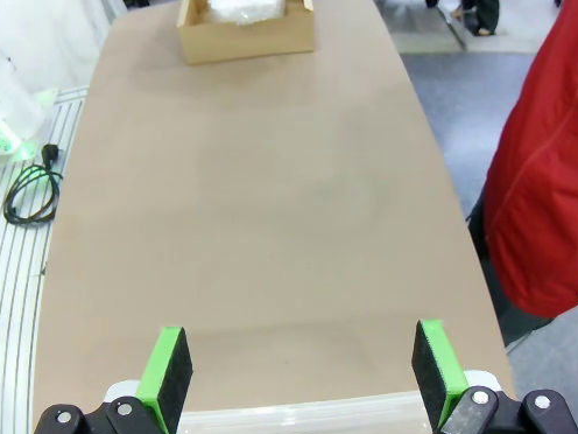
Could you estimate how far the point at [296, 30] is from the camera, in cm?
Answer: Maybe 71.0 centimeters.
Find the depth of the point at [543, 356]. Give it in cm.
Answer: Roughly 125.7 centimeters from the viewpoint.
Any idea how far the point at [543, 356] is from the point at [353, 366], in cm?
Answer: It comes to 119.4 centimeters.
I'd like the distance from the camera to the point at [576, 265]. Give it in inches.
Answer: The depth is 19.4 inches.
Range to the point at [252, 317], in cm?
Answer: 49.6 centimeters, roughly.
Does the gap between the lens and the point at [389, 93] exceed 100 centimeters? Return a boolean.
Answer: false
